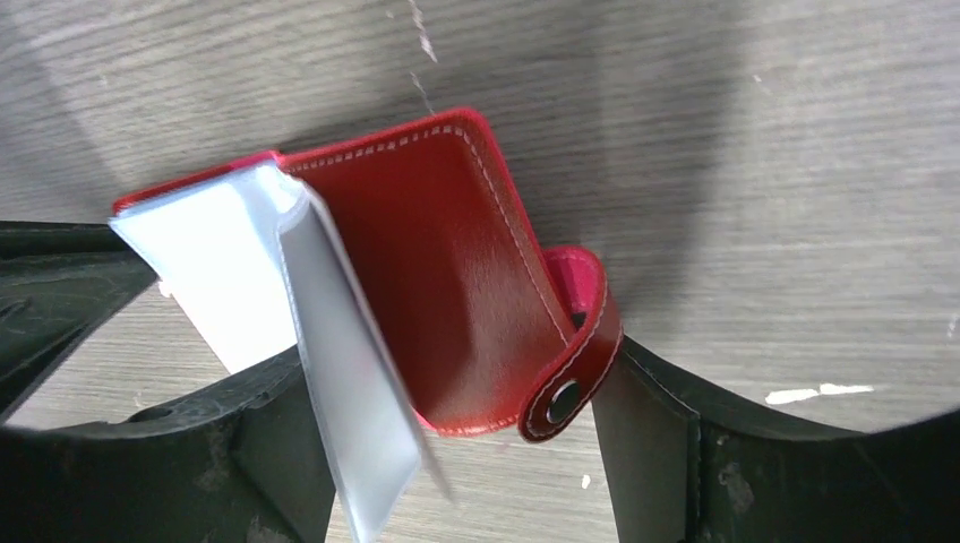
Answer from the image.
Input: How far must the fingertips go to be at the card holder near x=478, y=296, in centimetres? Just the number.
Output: 3.6
